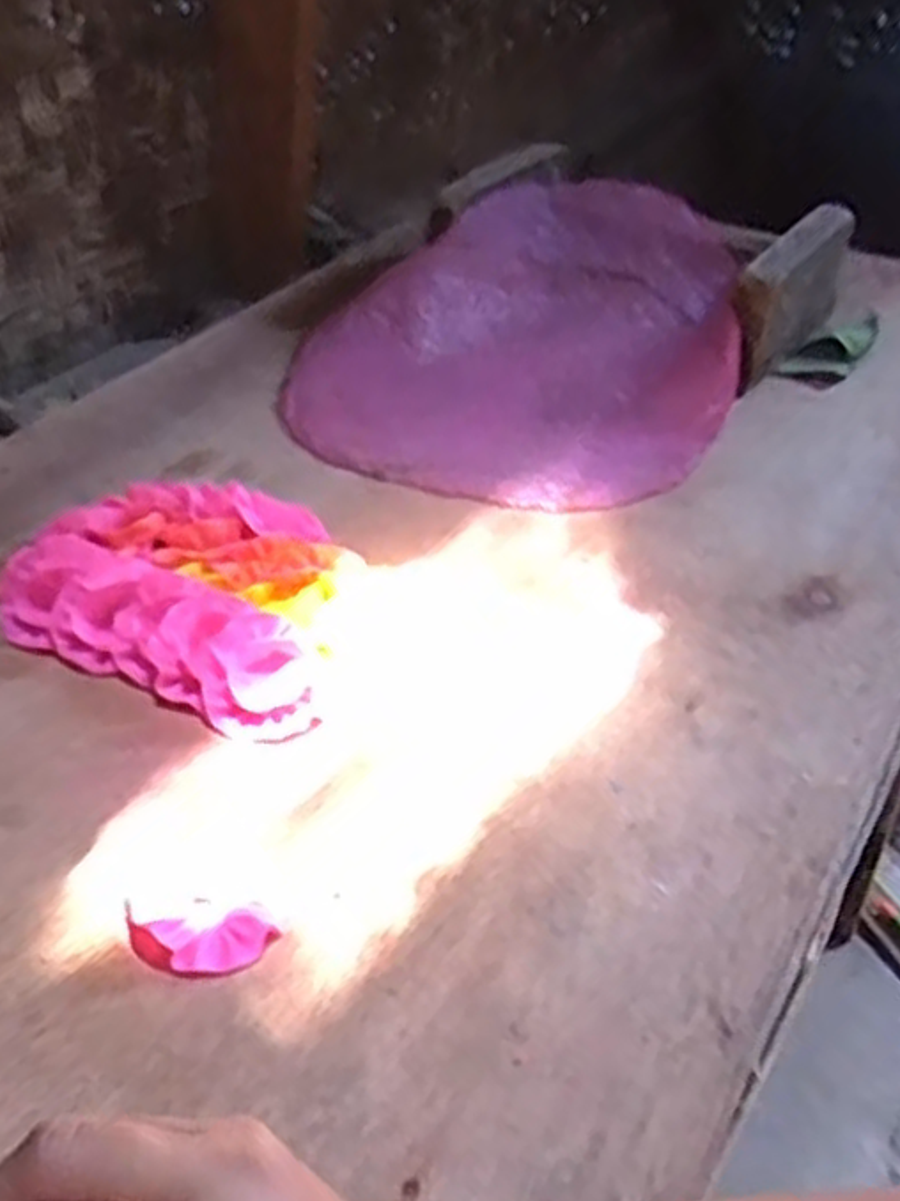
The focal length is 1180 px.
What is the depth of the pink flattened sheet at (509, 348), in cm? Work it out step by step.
Endpoints: (291, 360), (741, 357)
True size ~ 35.5 cm
Size in the image = sqrt((741 - 291)**2 + (360 - 357)**2) = 450 px
Distance from the camera = focal length * true size / size in the image = 1180 * 35.5 / 450 = 93.1 cm
